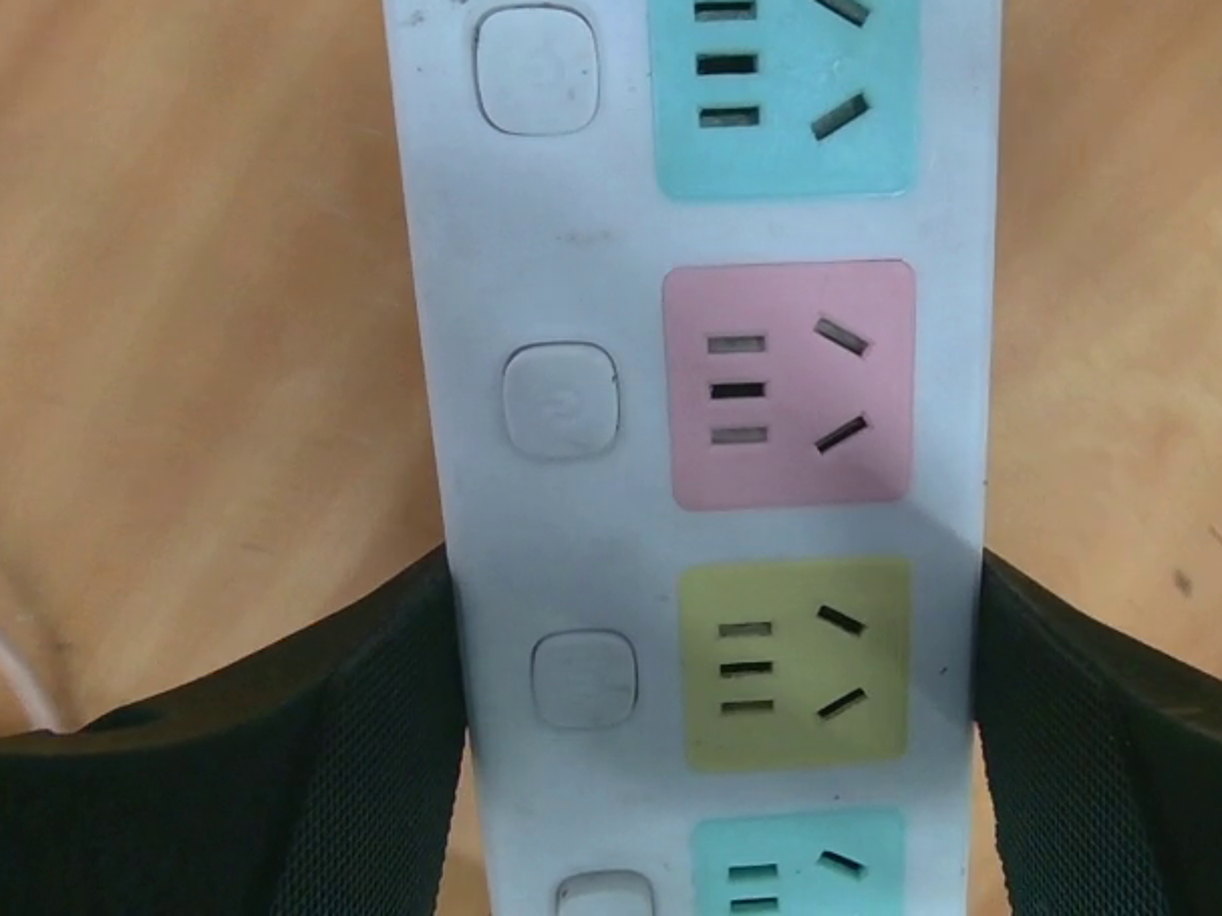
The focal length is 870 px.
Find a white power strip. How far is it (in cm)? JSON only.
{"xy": [699, 119], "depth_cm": 10.4}
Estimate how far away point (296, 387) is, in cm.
14.4
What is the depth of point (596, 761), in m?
0.12
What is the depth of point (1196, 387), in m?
0.16
